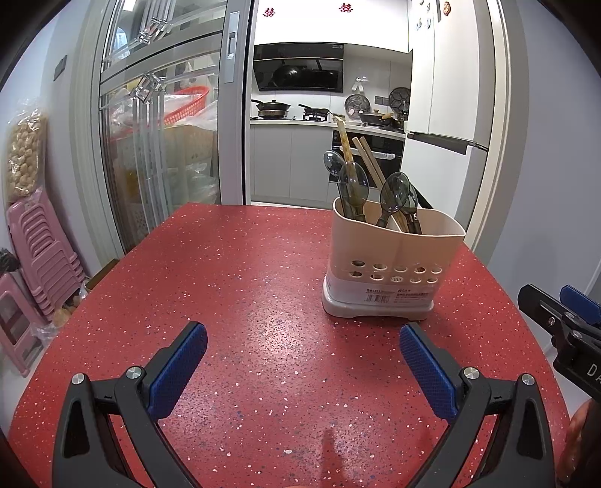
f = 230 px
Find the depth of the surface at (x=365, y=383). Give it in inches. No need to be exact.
Roughly 8 inches.
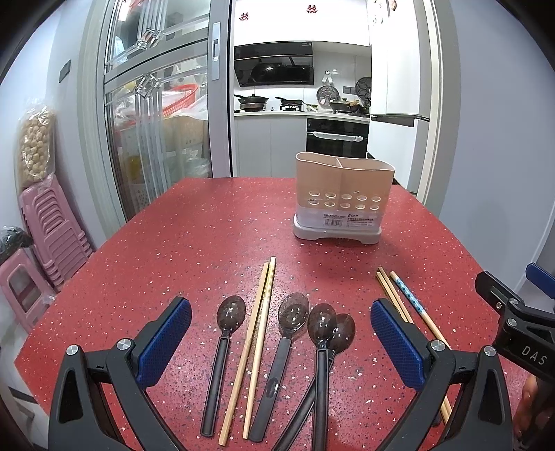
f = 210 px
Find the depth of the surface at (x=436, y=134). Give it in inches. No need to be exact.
Roughly 17 inches.
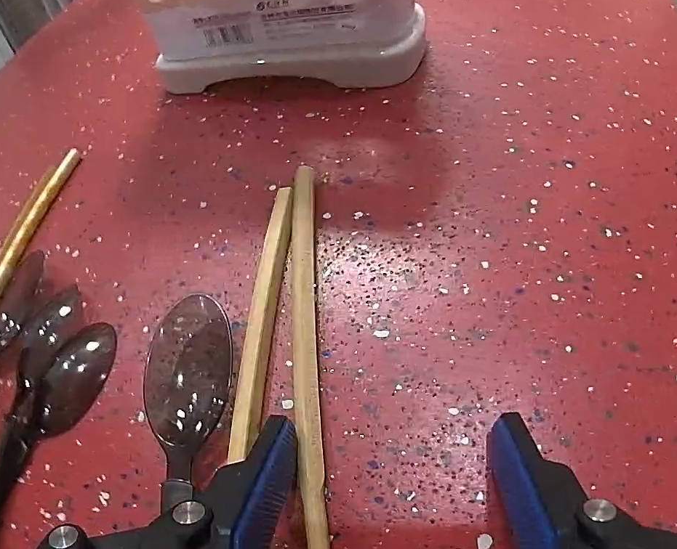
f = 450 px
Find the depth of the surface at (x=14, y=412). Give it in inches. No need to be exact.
Roughly 6 inches.
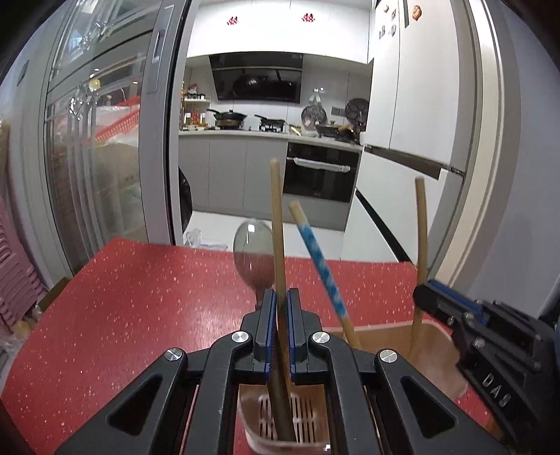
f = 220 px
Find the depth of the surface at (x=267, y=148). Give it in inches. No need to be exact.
Roughly 66 inches.
